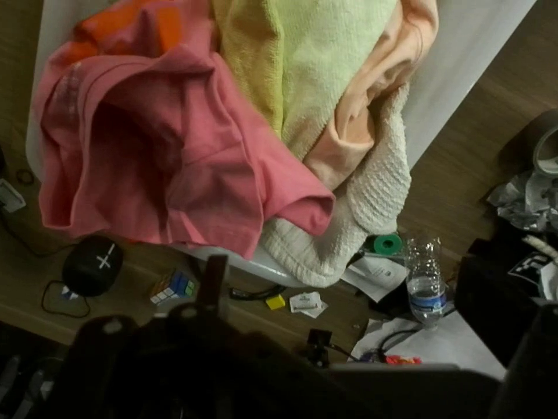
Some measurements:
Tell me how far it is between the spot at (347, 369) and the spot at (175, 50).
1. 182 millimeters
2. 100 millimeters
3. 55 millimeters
1
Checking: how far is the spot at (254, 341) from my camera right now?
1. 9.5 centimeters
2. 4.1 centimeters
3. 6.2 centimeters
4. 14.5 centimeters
1
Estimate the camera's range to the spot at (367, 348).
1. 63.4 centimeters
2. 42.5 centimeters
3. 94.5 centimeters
3
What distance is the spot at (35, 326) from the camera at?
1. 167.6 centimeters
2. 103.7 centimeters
2
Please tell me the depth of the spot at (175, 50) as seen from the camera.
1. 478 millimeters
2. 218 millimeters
2
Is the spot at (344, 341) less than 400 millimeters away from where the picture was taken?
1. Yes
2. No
2
